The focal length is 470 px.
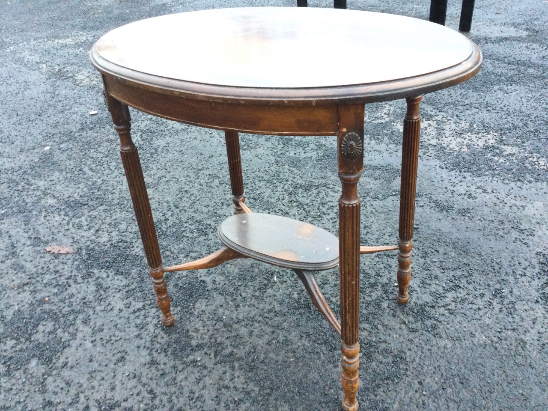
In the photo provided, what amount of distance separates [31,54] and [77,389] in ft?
14.0

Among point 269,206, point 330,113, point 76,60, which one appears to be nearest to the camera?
point 330,113

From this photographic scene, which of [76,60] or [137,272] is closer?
[137,272]

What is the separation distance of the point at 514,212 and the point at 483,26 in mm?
3180

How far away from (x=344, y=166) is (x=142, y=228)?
79cm

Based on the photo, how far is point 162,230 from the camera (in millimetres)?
2176

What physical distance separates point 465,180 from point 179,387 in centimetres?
174

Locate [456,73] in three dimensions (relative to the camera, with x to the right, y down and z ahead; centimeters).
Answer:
(38, -27, 98)

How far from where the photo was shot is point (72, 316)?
67.4 inches

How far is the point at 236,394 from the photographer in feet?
4.58

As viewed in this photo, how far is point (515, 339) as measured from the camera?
5.00 ft

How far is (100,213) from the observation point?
2.31 metres

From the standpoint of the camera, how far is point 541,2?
5.18 metres

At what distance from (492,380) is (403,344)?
0.27 m

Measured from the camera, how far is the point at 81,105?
3.53m

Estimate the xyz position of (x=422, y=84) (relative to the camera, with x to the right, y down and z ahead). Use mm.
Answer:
(294, -240, 934)

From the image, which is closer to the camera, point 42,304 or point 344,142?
point 344,142

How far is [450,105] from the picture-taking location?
10.5 feet

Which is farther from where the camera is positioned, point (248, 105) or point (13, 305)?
point (13, 305)

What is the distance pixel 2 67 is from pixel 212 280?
12.2 ft

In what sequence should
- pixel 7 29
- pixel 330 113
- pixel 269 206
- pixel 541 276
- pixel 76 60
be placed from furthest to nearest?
pixel 7 29
pixel 76 60
pixel 269 206
pixel 541 276
pixel 330 113

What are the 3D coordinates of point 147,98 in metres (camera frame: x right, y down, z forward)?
(-0.30, -0.25, 1.11)

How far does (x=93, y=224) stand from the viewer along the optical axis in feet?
7.30
